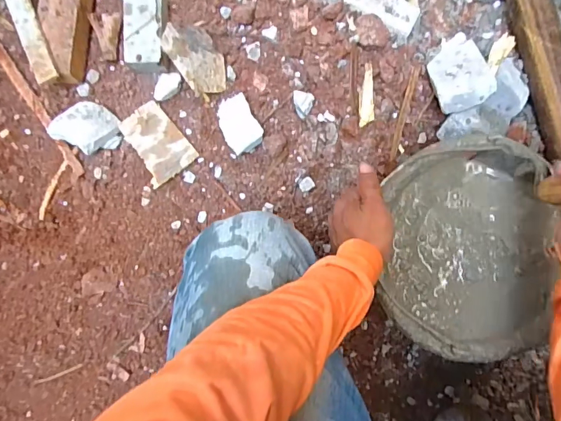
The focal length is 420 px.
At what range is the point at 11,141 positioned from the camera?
2.358 feet

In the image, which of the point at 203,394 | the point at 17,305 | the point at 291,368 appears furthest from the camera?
the point at 17,305

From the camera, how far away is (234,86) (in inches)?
25.75

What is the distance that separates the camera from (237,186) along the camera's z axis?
2.119 feet

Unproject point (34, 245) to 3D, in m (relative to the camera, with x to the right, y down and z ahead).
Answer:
(-0.385, 0.056, 0.692)

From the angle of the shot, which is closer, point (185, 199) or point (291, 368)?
point (291, 368)

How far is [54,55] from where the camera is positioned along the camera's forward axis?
2.149 ft

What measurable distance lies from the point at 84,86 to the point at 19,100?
0.119 metres

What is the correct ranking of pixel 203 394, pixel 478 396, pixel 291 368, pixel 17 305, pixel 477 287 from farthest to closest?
pixel 17 305 → pixel 478 396 → pixel 477 287 → pixel 291 368 → pixel 203 394

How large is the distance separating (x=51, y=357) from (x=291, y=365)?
51.1 centimetres

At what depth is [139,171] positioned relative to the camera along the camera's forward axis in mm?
671

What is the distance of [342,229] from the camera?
0.439 meters

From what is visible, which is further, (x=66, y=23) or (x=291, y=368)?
(x=66, y=23)

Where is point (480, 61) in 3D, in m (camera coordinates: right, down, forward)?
(0.278, -0.205, 0.557)

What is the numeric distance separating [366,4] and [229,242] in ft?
1.502

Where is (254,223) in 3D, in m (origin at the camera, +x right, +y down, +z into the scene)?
(-0.025, 0.013, 0.419)

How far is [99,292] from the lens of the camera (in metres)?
0.656

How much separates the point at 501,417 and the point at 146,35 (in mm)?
794

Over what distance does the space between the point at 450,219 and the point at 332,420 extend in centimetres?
25.7

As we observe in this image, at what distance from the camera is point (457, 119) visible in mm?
574

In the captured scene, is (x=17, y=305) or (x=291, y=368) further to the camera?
(x=17, y=305)

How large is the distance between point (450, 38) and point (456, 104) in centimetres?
15.7

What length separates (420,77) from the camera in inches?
24.98
